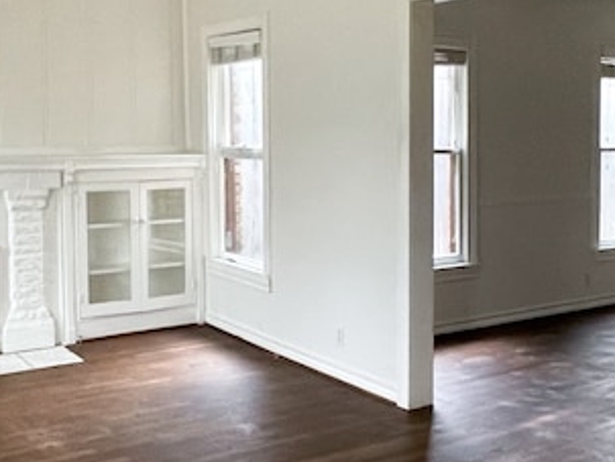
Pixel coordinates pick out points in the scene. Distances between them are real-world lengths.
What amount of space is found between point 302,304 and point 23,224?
195 cm

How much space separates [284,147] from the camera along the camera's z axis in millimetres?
5728

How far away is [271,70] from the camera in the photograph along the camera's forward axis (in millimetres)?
5775

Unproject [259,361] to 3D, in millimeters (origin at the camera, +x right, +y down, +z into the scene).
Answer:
(-304, 834, 5846)

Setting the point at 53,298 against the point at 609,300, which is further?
the point at 609,300

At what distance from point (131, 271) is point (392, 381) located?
2.47m

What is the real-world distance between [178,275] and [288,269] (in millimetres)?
1347

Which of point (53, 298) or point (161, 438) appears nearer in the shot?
point (161, 438)

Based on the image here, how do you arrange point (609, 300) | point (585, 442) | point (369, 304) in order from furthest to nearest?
point (609, 300) > point (369, 304) > point (585, 442)

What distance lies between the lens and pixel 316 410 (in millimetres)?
4826

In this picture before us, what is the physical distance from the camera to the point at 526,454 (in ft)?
13.7

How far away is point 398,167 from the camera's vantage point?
475 cm

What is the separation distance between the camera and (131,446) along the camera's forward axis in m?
4.34

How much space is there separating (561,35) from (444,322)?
2461mm

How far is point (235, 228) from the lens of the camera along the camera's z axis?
6.66 metres

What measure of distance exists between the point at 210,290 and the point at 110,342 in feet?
2.77

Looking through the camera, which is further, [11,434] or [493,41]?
[493,41]

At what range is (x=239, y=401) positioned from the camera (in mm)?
4995

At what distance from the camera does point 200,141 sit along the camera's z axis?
6.82 metres

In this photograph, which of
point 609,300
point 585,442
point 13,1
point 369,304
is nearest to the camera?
point 585,442

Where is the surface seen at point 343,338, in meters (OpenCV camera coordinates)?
(0.21, 0.63, 5.33)

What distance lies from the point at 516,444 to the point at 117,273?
338 cm

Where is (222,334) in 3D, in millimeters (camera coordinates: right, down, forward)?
(-607, 748, 6588)
